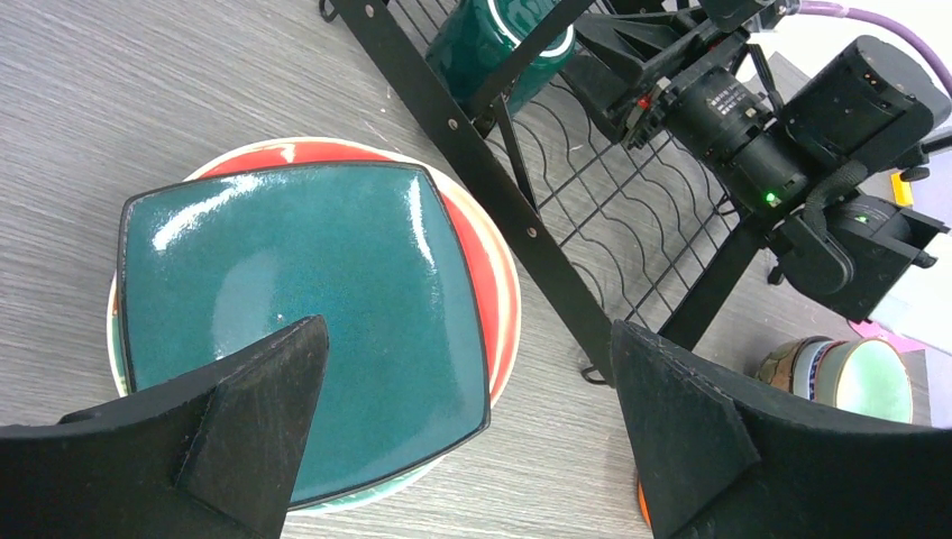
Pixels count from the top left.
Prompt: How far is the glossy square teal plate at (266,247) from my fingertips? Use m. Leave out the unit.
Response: 0.17

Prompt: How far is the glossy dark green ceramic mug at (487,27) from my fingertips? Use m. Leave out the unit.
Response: 0.24

